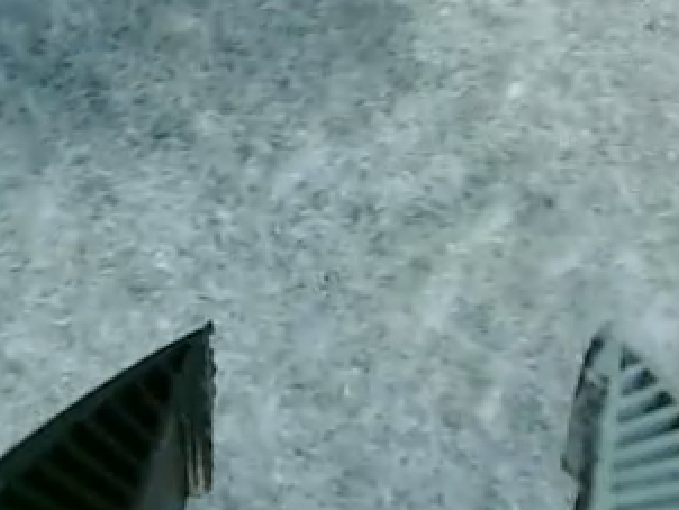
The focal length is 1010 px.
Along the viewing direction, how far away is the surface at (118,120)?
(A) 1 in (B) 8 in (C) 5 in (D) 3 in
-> (B)
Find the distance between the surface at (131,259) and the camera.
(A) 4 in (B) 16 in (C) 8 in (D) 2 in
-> (C)
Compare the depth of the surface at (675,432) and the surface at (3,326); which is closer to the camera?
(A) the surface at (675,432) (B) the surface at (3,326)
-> (A)
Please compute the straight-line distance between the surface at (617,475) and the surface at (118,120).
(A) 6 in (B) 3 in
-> (A)
